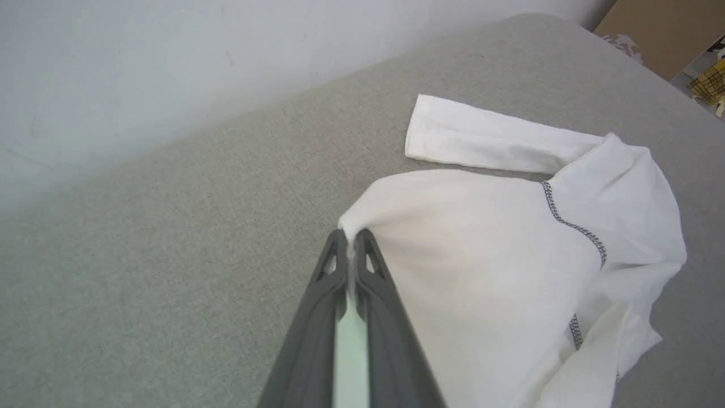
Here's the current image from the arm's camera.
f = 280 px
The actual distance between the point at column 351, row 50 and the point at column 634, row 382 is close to 495 mm.
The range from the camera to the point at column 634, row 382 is 182 mm.
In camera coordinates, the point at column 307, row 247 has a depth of 213 mm.
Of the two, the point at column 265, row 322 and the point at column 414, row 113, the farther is the point at column 414, row 113.
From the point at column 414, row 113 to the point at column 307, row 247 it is 187 mm.
